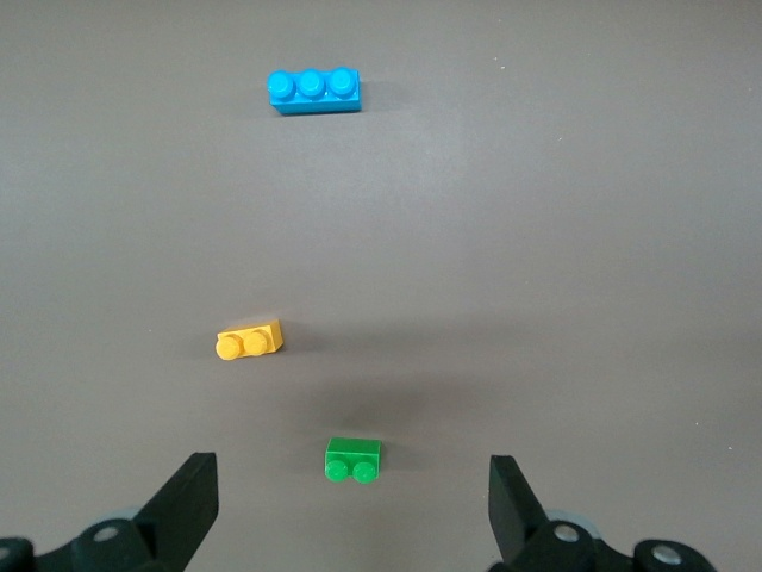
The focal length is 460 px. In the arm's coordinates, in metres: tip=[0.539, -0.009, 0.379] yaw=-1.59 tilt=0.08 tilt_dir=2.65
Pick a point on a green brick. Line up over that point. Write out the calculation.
Green brick: pixel (355, 458)
Where the gripper would land: (387, 292)
Gap right in the image ≈ -0.038 m
Gap up in the image ≈ -0.186 m
Image right, in the arm's axes = (cos(yaw), sin(yaw)) = (cos(-1.59), sin(-1.59)) = (-0.019, -1.000)
Image up, in the arm's axes = (-sin(yaw), cos(yaw)) = (1.000, -0.019)
Move = gap right * image right + gap up * image up = -0.038 * (-0.019, -1.000) + (-0.186) * (1.000, -0.019) = (-0.185, 0.042) m
Goal = tip + move = (0.539, -0.009) + (-0.185, 0.042) = (0.354, 0.033) m
Length of the move = sqrt((-0.185)^2 + 0.042^2) = 0.190 m
Lined up before the move (within 0.02 m)? 0.190 >= 0.02, so no
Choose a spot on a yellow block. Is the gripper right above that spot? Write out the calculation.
Yellow block: pixel (250, 340)
Where the gripper would land: (387, 292)
Gap right in the image ≈ -0.150 m
Gap up in the image ≈ -0.043 m
Image right, in the arm's axes = (cos(yaw), sin(yaw)) = (cos(-1.59), sin(-1.59)) = (-0.019, -1.000)
Image up, in the arm's axes = (-sin(yaw), cos(yaw)) = (1.000, -0.019)
Move = gap right * image right + gap up * image up = -0.150 * (-0.019, -1.000) + (-0.043) * (1.000, -0.019) = (-0.040, 0.151) m
Goal = tip + move = (0.539, -0.009) + (-0.040, 0.151) = (0.499, 0.142) m
Length of the move = sqrt((-0.040)^2 + 0.151^2) = 0.156 m
Lined up (within 0.02 m)? 0.156 >= 0.02, so no
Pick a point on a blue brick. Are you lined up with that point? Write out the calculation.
Blue brick: pixel (311, 89)
Where the gripper would land: (387, 292)
Gap right in the image ≈ -0.074 m
Gap up in the image ≈ 0.220 m
Image right, in the arm's axes = (cos(yaw), sin(yaw)) = (cos(-1.59), sin(-1.59)) = (-0.019, -1.000)
Image up, in the arm's axes = (-sin(yaw), cos(yaw)) = (1.000, -0.019)
Move = gap right * image right + gap up * image up = -0.074 * (-0.019, -1.000) + 0.220 * (1.000, -0.019) = (0.221, 0.070) m
Goal = tip + move = (0.539, -0.009) + (0.221, 0.070) = (0.760, 0.061) m
Length of the move = sqrt(0.221^2 + 0.070^2) = 0.232 m
Lined up (within 0.02 m)? 0.232 >= 0.02, so no
